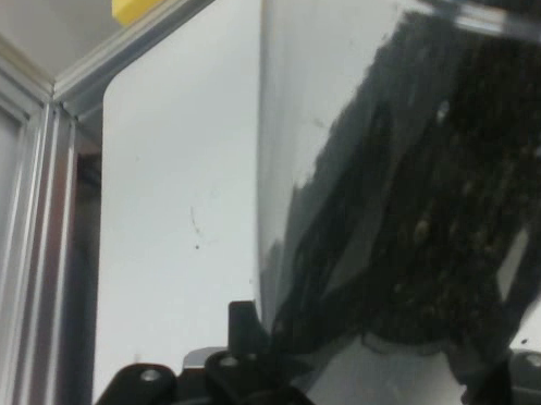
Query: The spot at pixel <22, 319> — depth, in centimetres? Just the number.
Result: 64.5
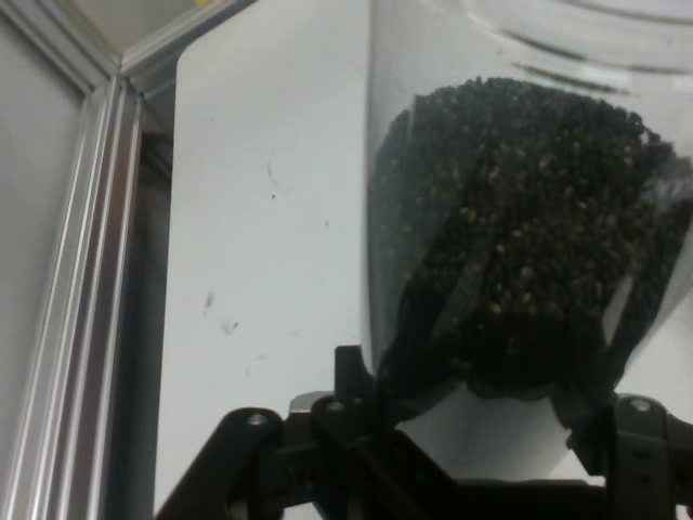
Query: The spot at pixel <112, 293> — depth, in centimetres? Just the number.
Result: 66.7
